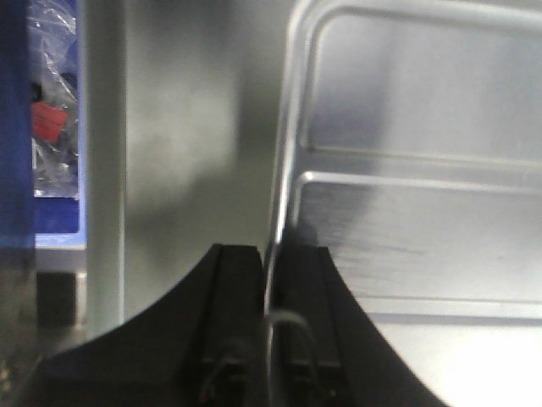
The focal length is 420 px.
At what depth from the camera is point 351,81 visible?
0.389 feet

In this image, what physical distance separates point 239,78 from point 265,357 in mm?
78

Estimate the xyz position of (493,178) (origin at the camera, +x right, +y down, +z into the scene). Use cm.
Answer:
(7.1, -0.2, 13.0)

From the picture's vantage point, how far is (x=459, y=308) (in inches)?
5.59

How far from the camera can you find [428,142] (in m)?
0.125

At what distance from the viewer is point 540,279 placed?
0.459 feet

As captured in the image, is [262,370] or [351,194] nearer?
[262,370]

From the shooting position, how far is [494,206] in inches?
5.21

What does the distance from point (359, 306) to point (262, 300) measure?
0.020m

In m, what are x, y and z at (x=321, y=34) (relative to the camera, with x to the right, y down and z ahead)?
(0.017, -0.041, 0.116)

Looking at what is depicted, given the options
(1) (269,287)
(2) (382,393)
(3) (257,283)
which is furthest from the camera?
(1) (269,287)

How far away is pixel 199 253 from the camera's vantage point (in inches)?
5.28

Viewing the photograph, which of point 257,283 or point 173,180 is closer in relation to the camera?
point 257,283

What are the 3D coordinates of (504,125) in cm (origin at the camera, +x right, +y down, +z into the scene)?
(7.3, -1.8, 12.6)

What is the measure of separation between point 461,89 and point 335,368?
0.296ft

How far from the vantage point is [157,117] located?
12.2 centimetres

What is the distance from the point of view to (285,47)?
118 mm

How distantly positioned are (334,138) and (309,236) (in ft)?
0.103

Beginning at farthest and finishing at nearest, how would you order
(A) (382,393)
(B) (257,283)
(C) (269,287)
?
(C) (269,287) → (B) (257,283) → (A) (382,393)

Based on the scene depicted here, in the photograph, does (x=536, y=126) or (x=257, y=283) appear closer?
(x=257, y=283)

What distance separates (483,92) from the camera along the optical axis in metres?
0.123

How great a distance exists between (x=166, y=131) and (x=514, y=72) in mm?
102

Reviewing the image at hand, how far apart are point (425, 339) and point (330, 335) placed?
0.084m
